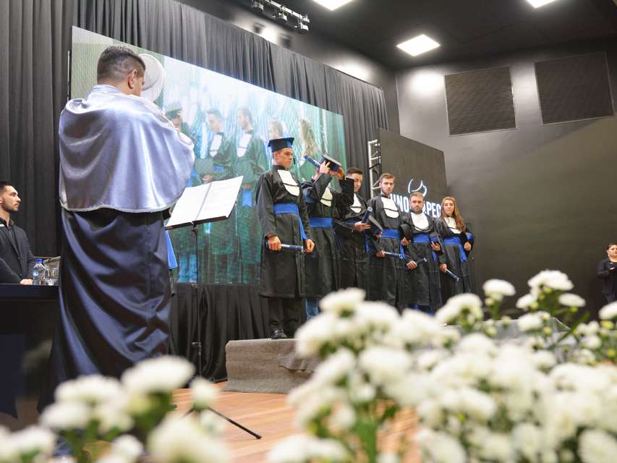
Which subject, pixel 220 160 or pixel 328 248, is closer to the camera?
pixel 328 248

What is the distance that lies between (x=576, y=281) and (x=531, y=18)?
13.4 ft

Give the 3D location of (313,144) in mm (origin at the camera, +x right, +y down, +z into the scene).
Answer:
(67, -1128, 7106)

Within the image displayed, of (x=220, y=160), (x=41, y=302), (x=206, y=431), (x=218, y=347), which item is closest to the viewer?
(x=206, y=431)

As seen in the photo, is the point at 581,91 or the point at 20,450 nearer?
the point at 20,450

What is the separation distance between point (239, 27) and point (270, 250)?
369cm

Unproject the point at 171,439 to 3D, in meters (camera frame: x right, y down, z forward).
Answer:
(-0.06, 0.08, 0.22)

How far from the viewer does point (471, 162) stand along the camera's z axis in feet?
30.2

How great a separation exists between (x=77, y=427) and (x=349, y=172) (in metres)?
5.33

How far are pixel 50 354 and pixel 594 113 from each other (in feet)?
29.4

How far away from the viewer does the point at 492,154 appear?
29.9 ft

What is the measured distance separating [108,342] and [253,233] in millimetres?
4283

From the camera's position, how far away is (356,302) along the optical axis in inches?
14.2

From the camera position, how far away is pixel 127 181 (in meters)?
2.00

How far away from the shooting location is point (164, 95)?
18.1 feet

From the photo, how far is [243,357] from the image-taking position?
387 centimetres

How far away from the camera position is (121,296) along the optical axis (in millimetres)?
1891

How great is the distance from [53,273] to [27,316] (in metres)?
0.25

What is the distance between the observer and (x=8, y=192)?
4.06 m

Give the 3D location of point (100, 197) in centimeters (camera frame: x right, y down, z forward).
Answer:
(-73, -12, 196)

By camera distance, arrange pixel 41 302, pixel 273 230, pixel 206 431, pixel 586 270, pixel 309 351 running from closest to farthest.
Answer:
pixel 206 431, pixel 309 351, pixel 41 302, pixel 273 230, pixel 586 270

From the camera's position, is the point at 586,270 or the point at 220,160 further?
the point at 586,270

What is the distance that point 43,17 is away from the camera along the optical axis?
4901 mm
